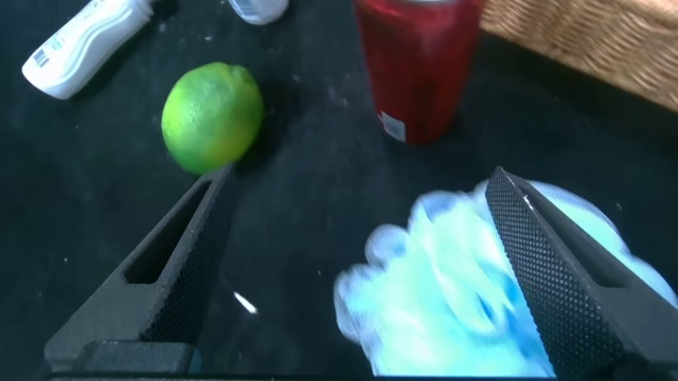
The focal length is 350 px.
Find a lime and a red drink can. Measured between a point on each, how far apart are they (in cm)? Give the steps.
Lime: pixel (213, 111), depth: about 22.2 cm
Red drink can: pixel (420, 33), depth: about 12.7 cm
Difference across the image: about 11.0 cm
Depth difference = 22.2 - 12.7 = 9.5 cm
Distance = sqrt(difference across the image^2 + depth difference^2) = sqrt(11.0^2 + 9.5^2) = 14.5 cm
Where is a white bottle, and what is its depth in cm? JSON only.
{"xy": [65, 62], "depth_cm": 29.5}
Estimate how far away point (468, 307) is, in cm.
13.3
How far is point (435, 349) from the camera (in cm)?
13.5
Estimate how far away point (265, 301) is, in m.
0.24
